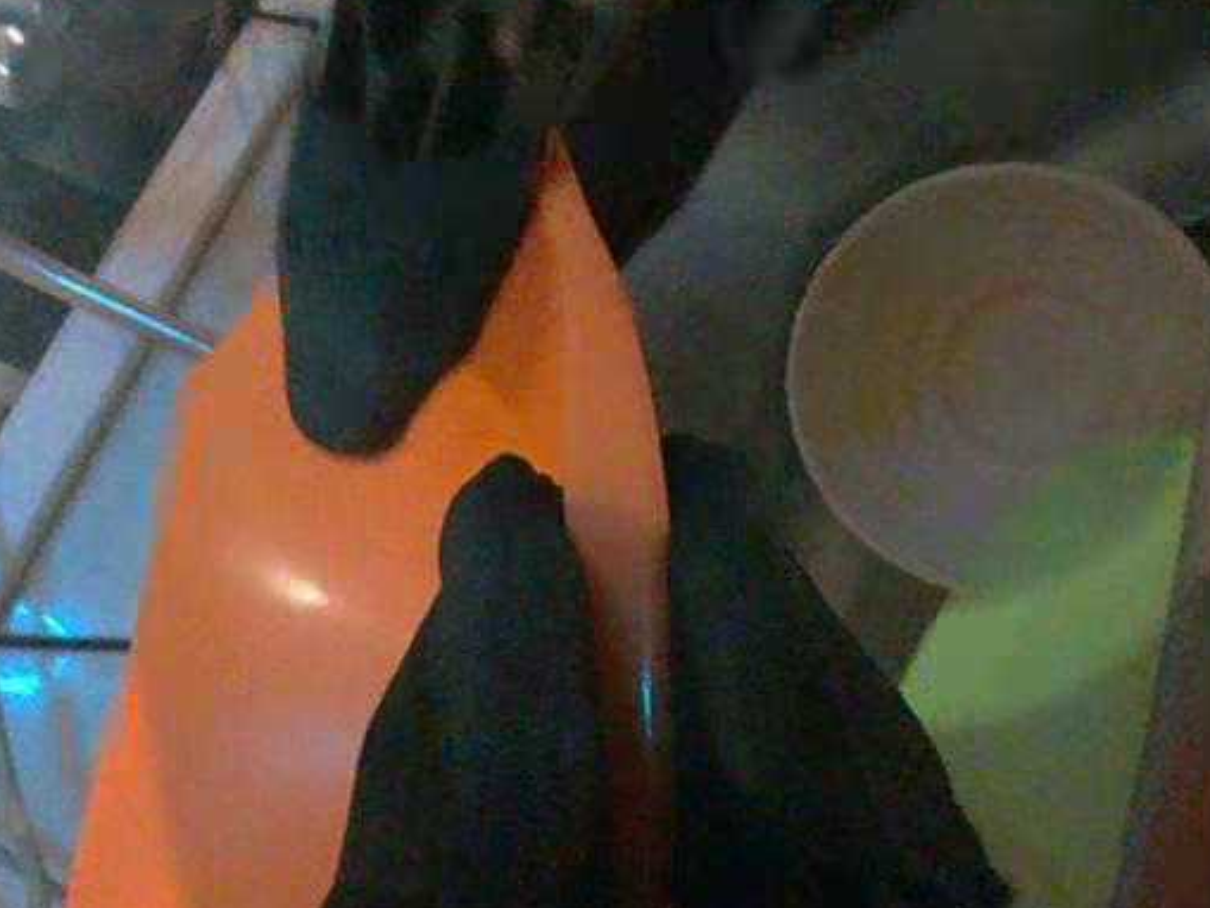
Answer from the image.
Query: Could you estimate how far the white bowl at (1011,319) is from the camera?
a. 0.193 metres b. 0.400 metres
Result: b.
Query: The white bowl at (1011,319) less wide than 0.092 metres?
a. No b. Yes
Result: a.
